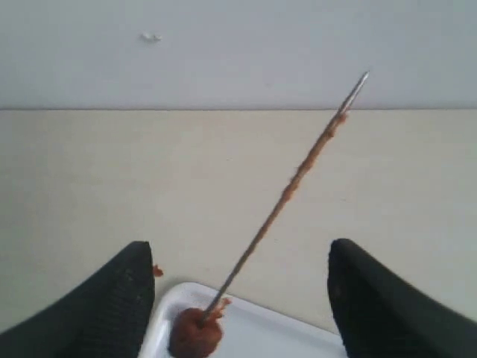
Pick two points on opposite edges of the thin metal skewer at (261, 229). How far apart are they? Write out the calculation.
Physical size ≈ 26.5 cm
Edges: (201, 319), (368, 73)
Size in the image = √((368 − 201)² + (319 − 73)²) = 297 px
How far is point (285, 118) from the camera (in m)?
0.39
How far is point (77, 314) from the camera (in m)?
0.08
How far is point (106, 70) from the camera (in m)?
0.41
